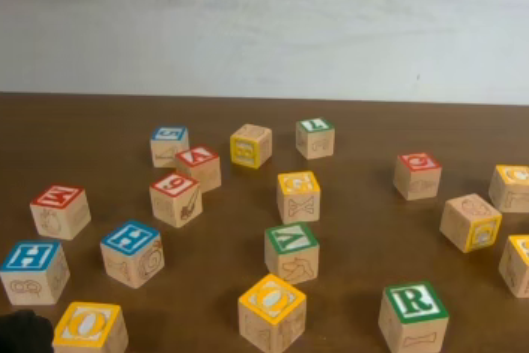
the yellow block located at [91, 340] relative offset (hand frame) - Left by 10.8 centimetres; down by 13.1 centimetres; forward by 12.4 centimetres.
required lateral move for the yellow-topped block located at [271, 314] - Left.
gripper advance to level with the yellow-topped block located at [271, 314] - 14.3 centimetres.
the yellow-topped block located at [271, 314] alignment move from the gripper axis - Left by 1.0 centimetres; down by 13.1 centimetres.
